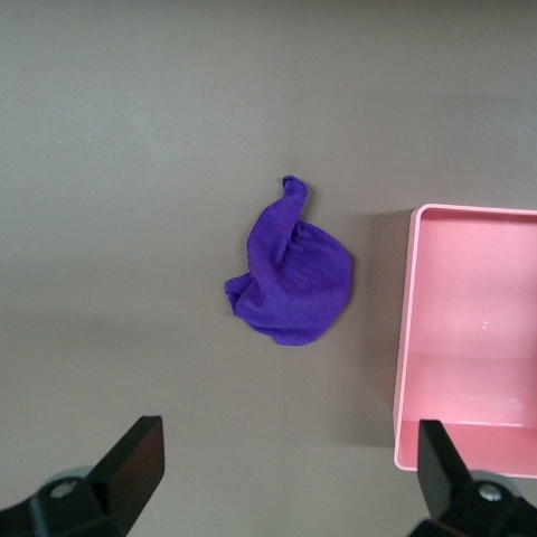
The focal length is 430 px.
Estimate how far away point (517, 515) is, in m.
0.099
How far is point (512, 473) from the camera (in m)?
0.520
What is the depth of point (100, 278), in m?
0.600
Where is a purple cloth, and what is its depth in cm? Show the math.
Location: (290, 279)
Endpoints: (248, 236), (349, 301)
Span in the image = √((349 - 248)² + (301 - 236)²) = 120 px
True span ≈ 15.7 cm
Depth = focal length × true span / span in the image = 430 × 15.7 / 120 = 56.3 cm
